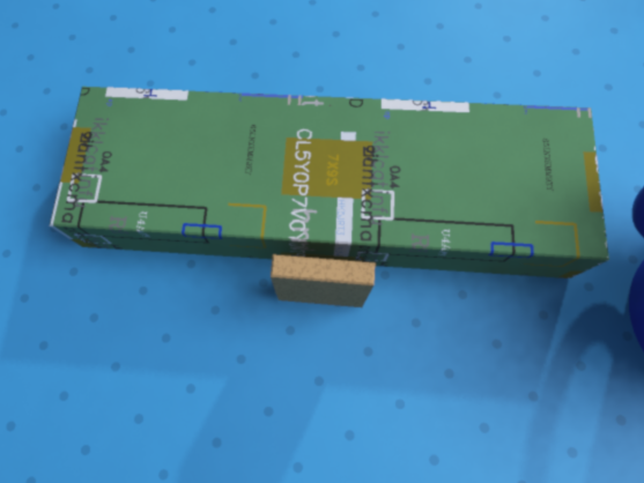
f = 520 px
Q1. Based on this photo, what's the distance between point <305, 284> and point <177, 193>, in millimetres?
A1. 73

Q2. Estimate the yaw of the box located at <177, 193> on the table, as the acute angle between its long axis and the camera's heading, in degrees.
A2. 90

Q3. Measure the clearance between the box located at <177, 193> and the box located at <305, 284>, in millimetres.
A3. 11

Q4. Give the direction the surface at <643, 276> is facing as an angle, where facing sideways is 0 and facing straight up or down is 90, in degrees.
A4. 2

